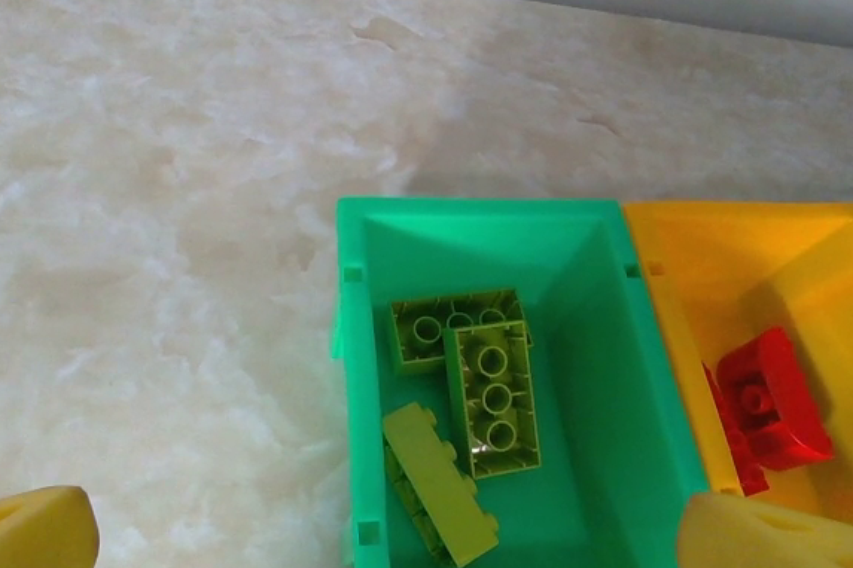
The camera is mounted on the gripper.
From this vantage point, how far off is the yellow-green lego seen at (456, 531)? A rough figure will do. 9 inches
